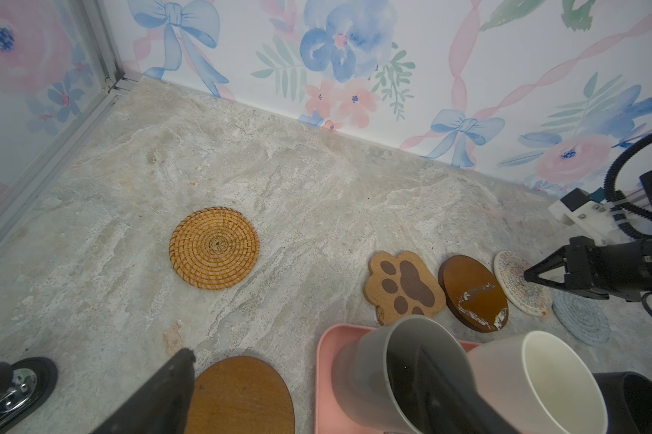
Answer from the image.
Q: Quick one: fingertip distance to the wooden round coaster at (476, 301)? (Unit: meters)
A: 0.367
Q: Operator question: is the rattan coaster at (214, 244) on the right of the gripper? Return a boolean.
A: false
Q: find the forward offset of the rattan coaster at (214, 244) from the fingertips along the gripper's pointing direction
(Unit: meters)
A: 0.197
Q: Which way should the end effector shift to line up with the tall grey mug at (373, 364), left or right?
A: right
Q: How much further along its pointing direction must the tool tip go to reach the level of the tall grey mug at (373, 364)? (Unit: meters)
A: 0.062
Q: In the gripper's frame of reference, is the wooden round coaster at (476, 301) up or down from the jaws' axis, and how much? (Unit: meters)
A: 0.173 down
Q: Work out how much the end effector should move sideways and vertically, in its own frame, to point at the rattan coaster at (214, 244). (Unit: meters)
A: 0.108 left / 0.079 down
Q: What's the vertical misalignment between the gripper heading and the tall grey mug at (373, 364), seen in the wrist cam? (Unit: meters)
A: 0.096 down
